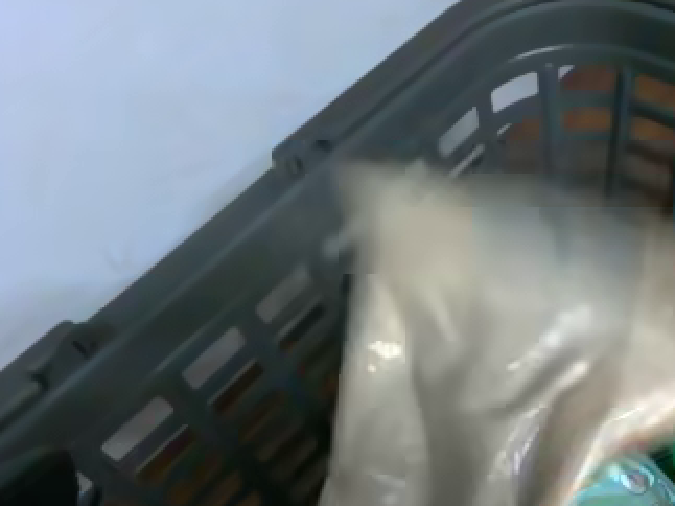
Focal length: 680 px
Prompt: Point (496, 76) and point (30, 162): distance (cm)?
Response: ~23.7 centimeters

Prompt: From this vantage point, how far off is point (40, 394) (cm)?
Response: ~22.8 centimeters

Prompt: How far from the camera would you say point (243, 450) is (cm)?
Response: ~29.7 centimeters

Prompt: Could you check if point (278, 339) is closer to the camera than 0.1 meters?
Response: no

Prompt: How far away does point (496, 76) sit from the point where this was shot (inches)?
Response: ~12.2 inches

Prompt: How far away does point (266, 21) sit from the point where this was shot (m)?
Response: ~0.417 meters

